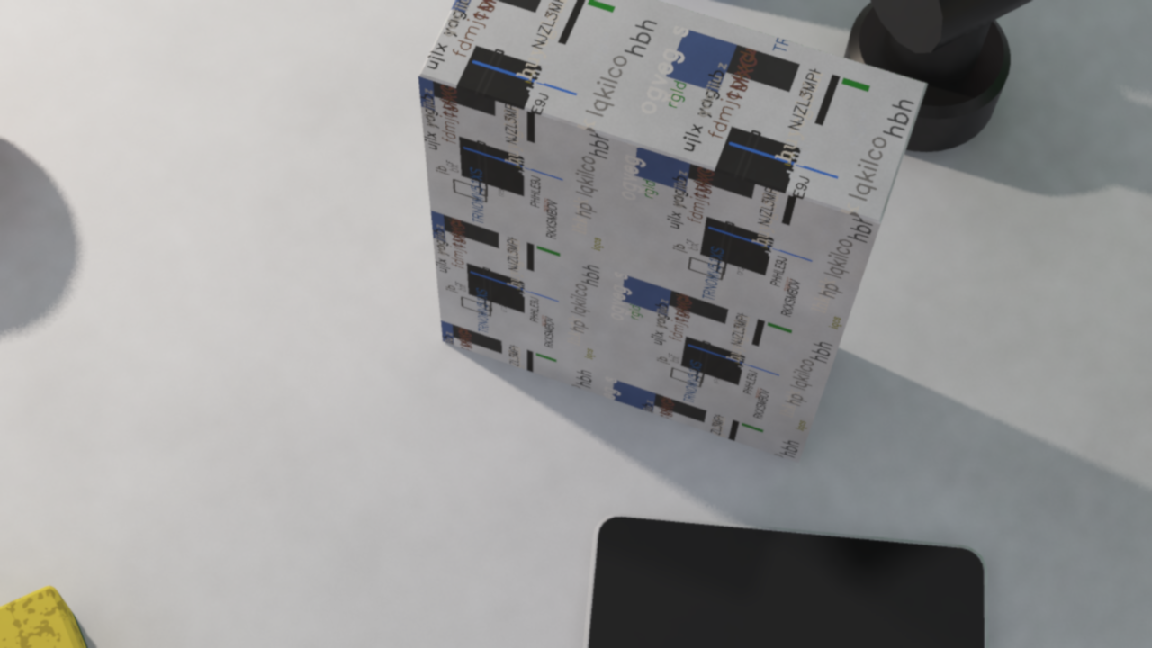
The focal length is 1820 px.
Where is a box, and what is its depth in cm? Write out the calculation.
Location: (656, 203)
Endpoints: (423, 127), (863, 273)
Apparent span = √((863 − 423)² + (273 − 127)²) = 464 px
Physical span ≈ 15.9 cm
Depth = focal length × physical span / apparent span = 1820 × 15.9 / 464 = 62.4 cm
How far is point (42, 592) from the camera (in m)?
0.69
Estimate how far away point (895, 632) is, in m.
0.72
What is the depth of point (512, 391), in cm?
76.8
